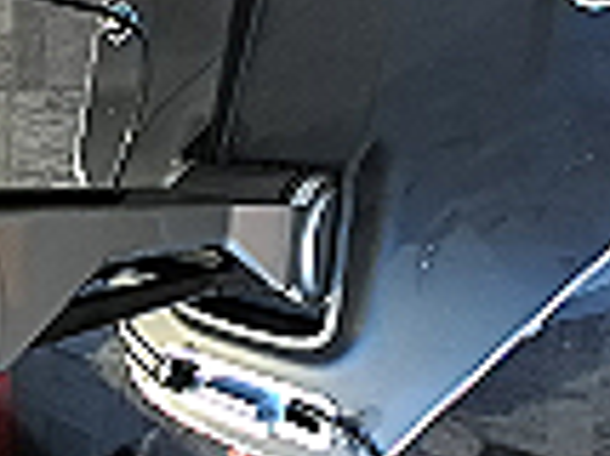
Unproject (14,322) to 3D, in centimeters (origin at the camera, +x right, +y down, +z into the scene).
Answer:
(-13.8, 4.5, 21.9)

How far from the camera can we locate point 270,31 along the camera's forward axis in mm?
606

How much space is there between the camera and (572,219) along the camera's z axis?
1.441 ft

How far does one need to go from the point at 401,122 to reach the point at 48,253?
36.3cm

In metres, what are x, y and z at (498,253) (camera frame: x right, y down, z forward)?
(0.165, 0.022, 0.459)

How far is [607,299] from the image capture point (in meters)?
0.472

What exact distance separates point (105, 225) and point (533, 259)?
353 millimetres

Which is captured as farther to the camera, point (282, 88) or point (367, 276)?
point (282, 88)

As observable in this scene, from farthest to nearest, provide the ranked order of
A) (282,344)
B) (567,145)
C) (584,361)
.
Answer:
(584,361) → (282,344) → (567,145)

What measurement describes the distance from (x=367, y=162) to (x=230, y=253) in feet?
0.587

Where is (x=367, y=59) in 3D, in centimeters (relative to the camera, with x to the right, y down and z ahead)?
(6.6, -18.1, 55.0)

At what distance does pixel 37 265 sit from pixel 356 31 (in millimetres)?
449

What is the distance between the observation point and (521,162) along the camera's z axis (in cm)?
45.5

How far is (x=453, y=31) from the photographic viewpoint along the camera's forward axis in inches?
19.02

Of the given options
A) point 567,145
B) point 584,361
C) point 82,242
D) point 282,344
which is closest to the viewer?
point 82,242

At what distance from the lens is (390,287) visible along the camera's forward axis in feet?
1.608

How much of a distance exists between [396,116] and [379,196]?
0.261ft

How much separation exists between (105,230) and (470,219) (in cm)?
32.8

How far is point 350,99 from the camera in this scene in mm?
552

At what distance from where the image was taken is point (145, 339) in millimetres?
606

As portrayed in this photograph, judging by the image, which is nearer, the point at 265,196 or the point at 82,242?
the point at 82,242

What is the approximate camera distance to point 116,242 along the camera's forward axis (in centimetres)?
27.2
